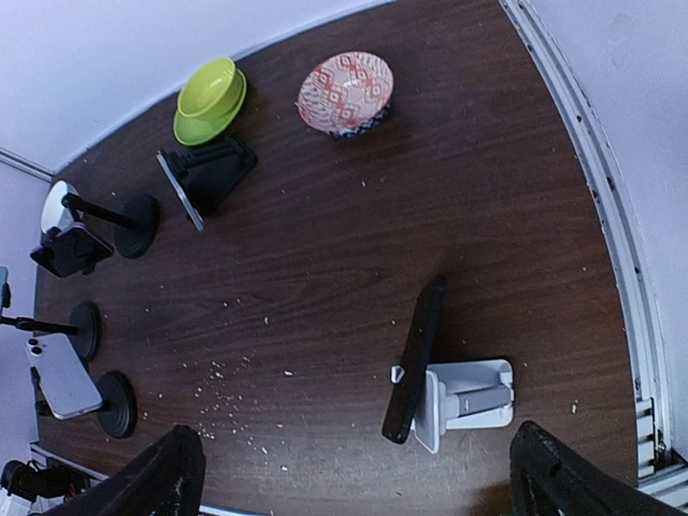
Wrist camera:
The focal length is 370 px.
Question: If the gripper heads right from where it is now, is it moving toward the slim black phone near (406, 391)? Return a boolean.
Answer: True

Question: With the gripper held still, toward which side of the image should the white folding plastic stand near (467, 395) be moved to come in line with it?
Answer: left

